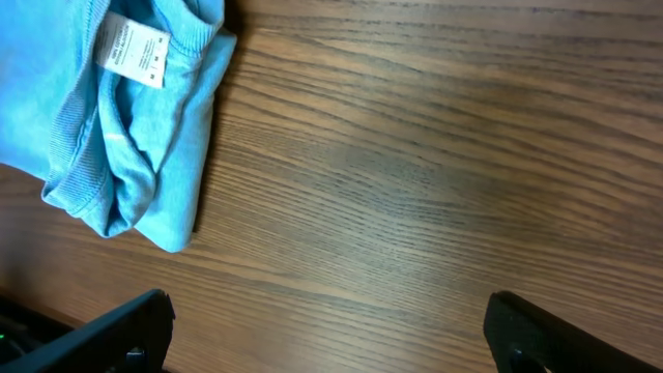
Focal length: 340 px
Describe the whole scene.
A crumpled blue garment with a white printed tag lies at the upper left of a brown wooden surface with visible grain. Dark gripper fingers show at the lower left and lower right edges. Most of the wooden surface is bare.

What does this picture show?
A blue garment with a white tag lies on a wood-grain surface, with black gripper fingers at the bottom edges of the view.

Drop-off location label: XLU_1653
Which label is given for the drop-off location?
The drop-off location label is XLU_1653.

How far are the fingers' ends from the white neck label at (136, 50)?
155 mm.

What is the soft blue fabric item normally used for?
Wearing as clothing

